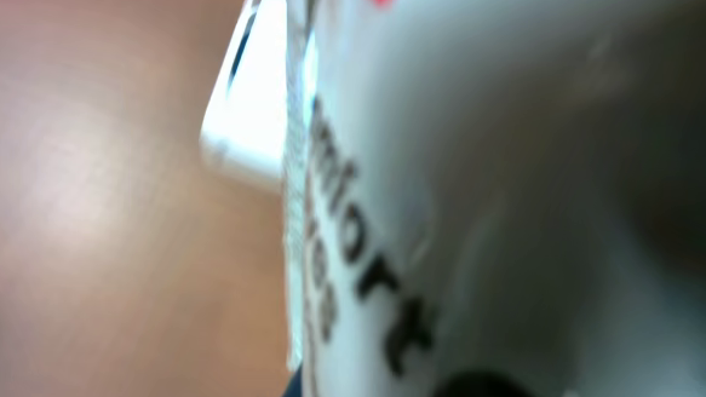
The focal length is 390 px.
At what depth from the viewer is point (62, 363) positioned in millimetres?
307

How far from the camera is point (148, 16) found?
1.298 feet

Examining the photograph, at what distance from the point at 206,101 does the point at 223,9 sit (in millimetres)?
109

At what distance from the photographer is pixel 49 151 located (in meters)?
0.35

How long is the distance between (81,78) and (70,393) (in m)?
0.28

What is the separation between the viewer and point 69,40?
0.38 meters

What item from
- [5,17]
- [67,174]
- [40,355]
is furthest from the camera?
[5,17]

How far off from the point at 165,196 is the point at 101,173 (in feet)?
0.20

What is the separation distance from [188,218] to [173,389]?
5.60 inches

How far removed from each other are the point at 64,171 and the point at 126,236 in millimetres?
82

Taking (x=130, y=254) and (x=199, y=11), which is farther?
(x=199, y=11)

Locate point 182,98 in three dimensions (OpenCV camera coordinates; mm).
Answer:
(-166, -97, 380)

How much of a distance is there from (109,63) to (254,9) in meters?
0.17

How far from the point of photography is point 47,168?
34.2 centimetres

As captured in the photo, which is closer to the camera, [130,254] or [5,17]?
[130,254]

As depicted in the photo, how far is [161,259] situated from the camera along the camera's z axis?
0.34 meters

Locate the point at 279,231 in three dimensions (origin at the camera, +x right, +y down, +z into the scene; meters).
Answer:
(-0.068, 0.031, 0.362)

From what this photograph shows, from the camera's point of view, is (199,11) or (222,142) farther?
(199,11)

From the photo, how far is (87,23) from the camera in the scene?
383 mm

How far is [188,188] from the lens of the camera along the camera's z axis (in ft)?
1.18

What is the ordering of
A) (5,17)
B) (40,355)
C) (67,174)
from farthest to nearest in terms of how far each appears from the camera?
1. (5,17)
2. (67,174)
3. (40,355)

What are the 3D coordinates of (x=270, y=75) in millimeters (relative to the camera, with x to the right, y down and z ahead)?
(-67, -99, 318)

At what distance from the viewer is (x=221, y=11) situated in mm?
411
